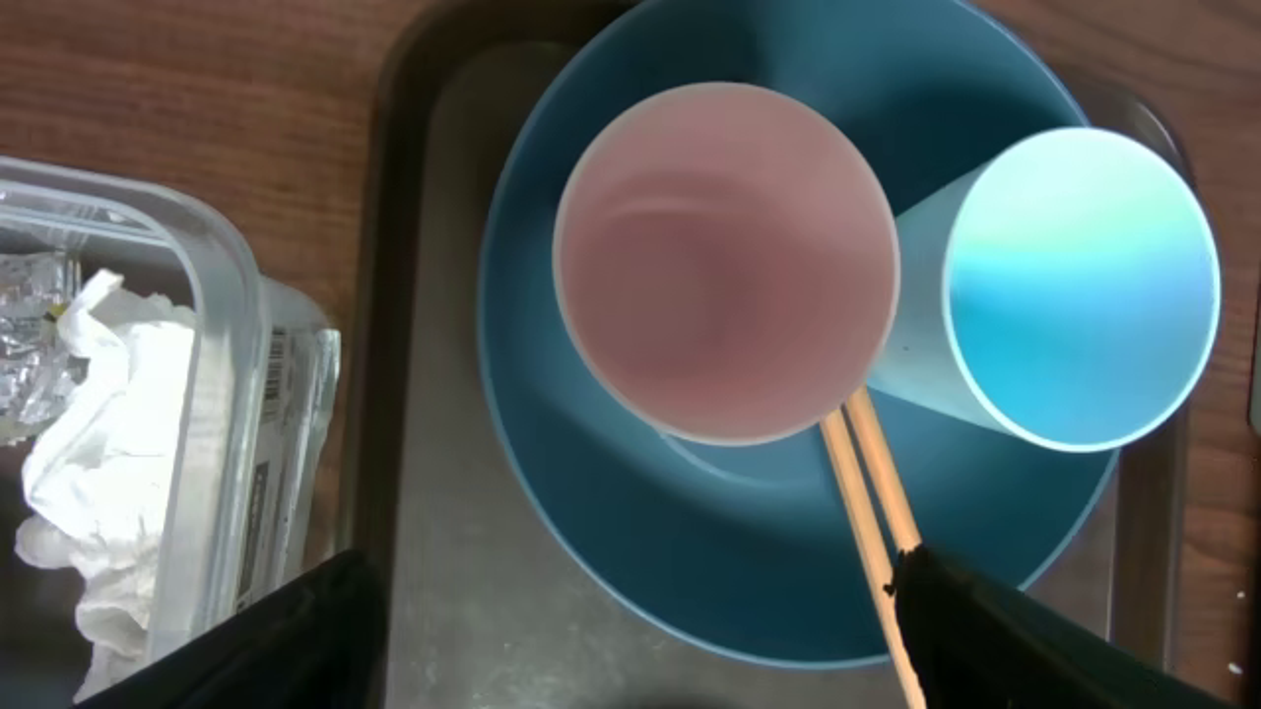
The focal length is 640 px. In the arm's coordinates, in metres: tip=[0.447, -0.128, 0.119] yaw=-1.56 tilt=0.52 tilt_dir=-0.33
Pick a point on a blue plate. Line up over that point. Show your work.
Blue plate: at (706, 528)
Where the gripper would land: (571, 483)
Error right in the image ≈ 0.048 m
Error up in the image ≈ -0.020 m
Image right, in the arm's axes = (cos(yaw), sin(yaw)) = (cos(-1.56), sin(-1.56)) = (0.011, -1.000)
Image up, in the arm's axes = (-sin(yaw), cos(yaw)) = (1.000, 0.011)
Move = error right * image right + error up * image up = 0.048 * (0.011, -1.000) + (-0.020) * (1.000, 0.011) = (-0.019, -0.048) m
New position = tip + move = (0.447, -0.128) + (-0.019, -0.048) = (0.428, -0.176) m
Distance to move = sqrt((-0.019)^2 + (-0.048)^2) = 0.052 m
Lined up to begin with (within 0.02 m)? 0.052 >= 0.02, so no
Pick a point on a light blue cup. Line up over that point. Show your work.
Light blue cup: at (1049, 345)
Where the gripper would land: (571, 483)
Error right in the image ≈ 0.136 m
Error up in the image ≈ 0.042 m
Image right, in the arm's axes = (cos(yaw), sin(yaw)) = (cos(-1.56), sin(-1.56)) = (0.011, -1.000)
Image up, in the arm's axes = (-sin(yaw), cos(yaw)) = (1.000, 0.011)
Move = error right * image right + error up * image up = 0.136 * (0.011, -1.000) + 0.042 * (1.000, 0.011) = (0.043, -0.136) m
New position = tip + move = (0.447, -0.128) + (0.043, -0.136) = (0.490, -0.264) m
Distance to move = sqrt(0.043^2 + (-0.136)^2) = 0.143 m
Lined up to begin with (within 0.02 m)? 0.143 >= 0.02, so no
